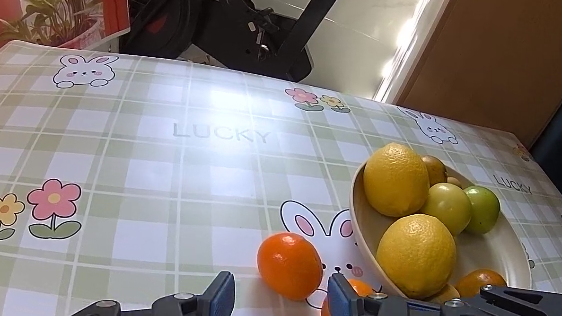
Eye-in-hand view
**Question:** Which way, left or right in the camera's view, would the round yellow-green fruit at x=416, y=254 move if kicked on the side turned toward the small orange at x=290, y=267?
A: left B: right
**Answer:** B

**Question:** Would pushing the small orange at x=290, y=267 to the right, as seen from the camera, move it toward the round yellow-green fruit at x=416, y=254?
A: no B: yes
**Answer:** B

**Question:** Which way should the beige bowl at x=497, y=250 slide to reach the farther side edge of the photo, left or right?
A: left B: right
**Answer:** A

